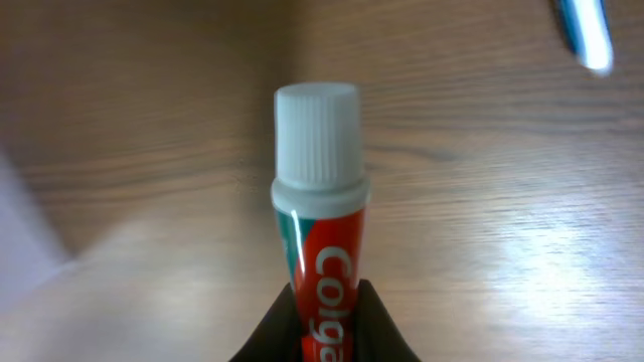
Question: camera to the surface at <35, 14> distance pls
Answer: 16.4cm

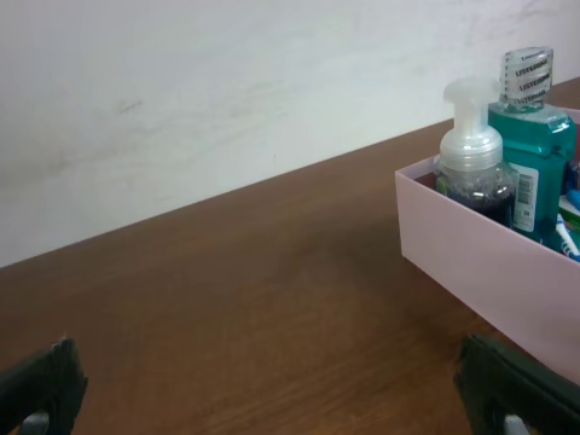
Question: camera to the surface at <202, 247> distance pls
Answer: 50.0cm

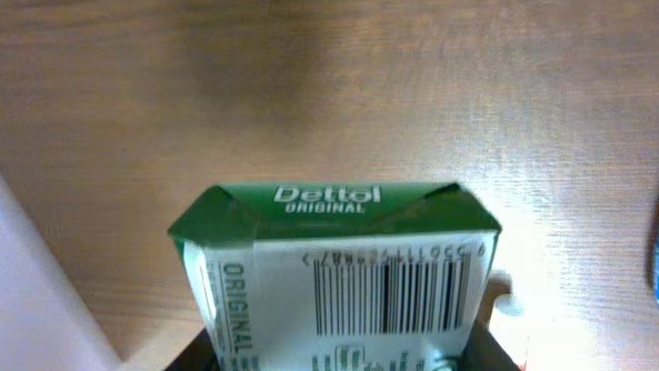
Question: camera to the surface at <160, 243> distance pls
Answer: 19.9cm

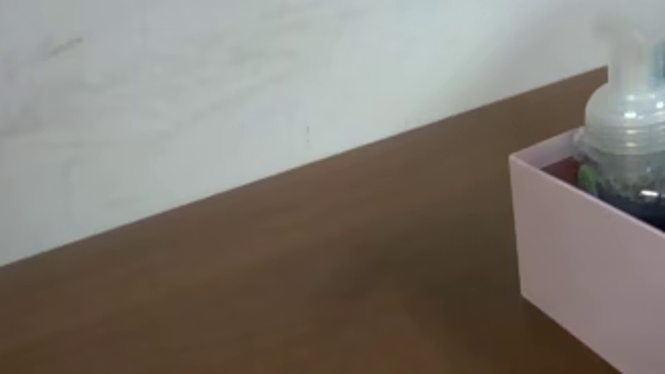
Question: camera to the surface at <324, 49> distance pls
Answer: 61.2cm

